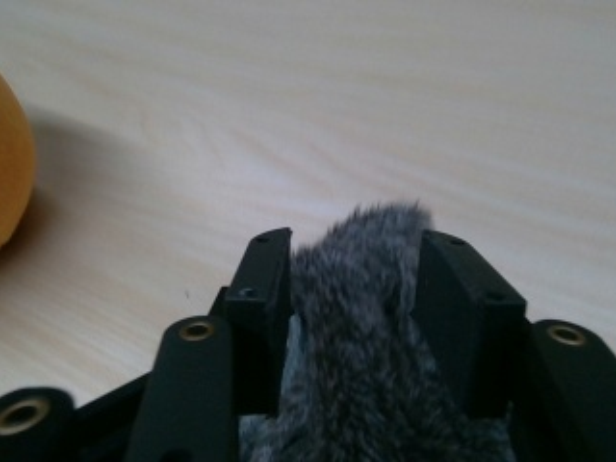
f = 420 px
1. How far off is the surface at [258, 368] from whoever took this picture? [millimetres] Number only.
76
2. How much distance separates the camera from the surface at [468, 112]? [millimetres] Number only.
186
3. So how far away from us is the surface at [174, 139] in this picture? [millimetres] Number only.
197
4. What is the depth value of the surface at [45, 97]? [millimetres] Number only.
223
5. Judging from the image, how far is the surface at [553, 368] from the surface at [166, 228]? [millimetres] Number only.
147
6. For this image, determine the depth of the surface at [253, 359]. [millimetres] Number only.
76
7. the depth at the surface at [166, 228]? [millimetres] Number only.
171
